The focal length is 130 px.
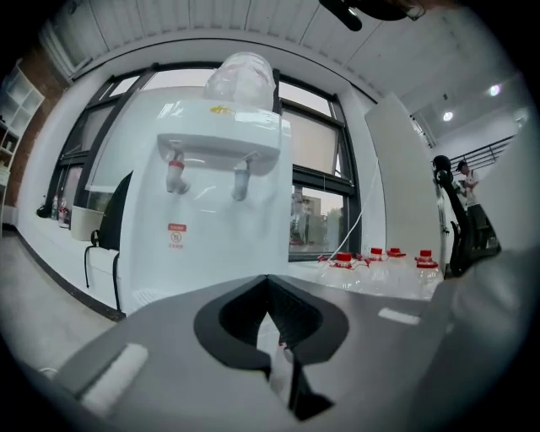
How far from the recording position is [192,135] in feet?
0.62

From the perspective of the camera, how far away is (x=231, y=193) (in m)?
0.23

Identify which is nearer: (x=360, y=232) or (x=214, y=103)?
(x=214, y=103)

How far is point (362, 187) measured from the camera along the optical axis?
1070 mm

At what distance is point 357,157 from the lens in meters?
1.13

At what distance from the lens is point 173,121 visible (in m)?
0.18

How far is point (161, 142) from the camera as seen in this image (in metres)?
0.18

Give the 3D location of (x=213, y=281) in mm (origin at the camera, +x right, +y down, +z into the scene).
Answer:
(-95, 119, 200)

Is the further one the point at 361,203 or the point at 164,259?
the point at 361,203

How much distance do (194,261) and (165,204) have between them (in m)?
0.11

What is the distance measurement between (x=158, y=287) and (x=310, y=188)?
115.8 cm

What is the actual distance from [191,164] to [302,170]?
920 mm

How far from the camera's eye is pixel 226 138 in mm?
204

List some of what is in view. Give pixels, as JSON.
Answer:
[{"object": "water dispenser", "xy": [211, 169]}]

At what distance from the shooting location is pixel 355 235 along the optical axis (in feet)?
3.54

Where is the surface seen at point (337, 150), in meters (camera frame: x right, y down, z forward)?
(0.838, -0.762, 1.322)

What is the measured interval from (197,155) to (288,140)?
18.5 centimetres

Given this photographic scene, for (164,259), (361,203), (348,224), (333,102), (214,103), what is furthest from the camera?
(333,102)
